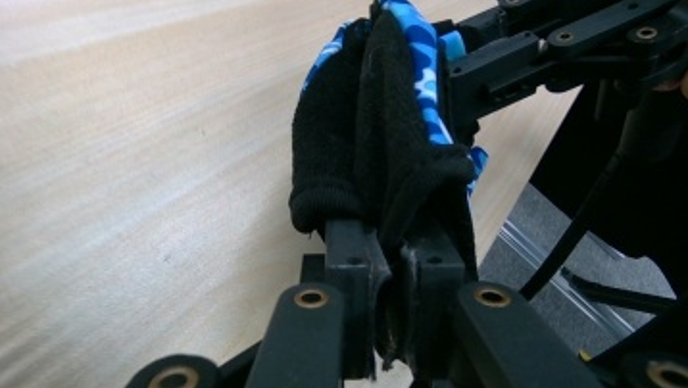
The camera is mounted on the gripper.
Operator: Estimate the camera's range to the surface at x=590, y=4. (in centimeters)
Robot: 16.1 cm
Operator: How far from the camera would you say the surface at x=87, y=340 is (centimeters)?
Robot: 11.8 cm
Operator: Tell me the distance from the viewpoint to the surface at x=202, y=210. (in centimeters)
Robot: 15.7 cm
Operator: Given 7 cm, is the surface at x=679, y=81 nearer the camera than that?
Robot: no
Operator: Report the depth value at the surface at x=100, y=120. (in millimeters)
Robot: 159 mm
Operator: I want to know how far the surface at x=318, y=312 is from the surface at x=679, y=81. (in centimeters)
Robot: 15.5 cm
